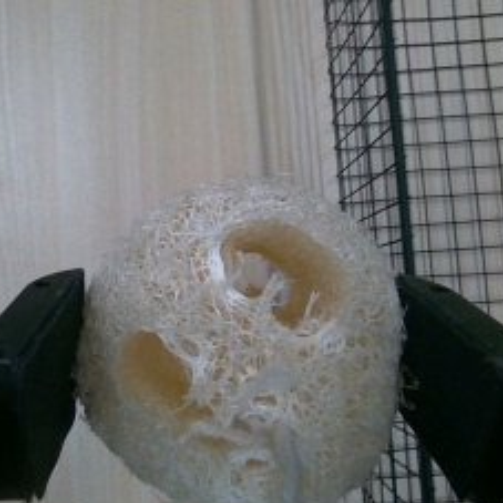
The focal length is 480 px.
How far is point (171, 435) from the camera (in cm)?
7.9
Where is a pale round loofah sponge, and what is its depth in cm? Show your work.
Location: (240, 351)
Endpoints: (213, 502), (272, 184)
Span in pixels = √((272 - 213)² + (502 - 184)²) = 323 px
Actual span ≈ 5.5 cm
Depth = focal length × actual span / span in pixels = 480 × 5.5 / 323 = 8.2 cm
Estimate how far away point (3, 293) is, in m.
0.236
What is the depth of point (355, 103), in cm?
23.8
